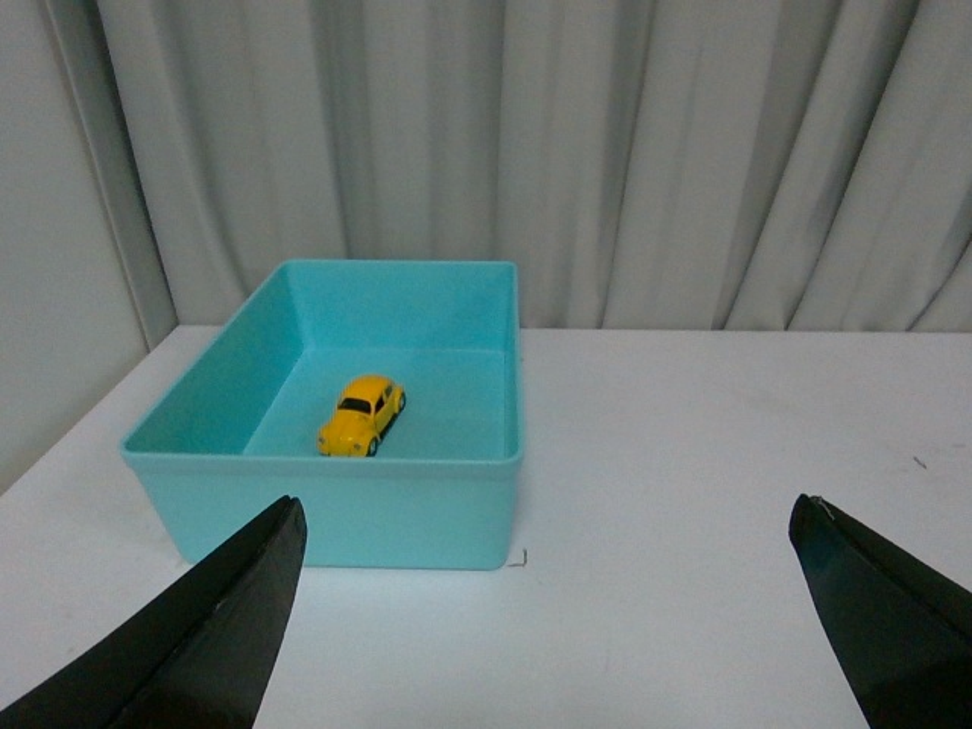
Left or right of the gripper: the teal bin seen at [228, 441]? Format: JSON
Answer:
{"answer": "left"}
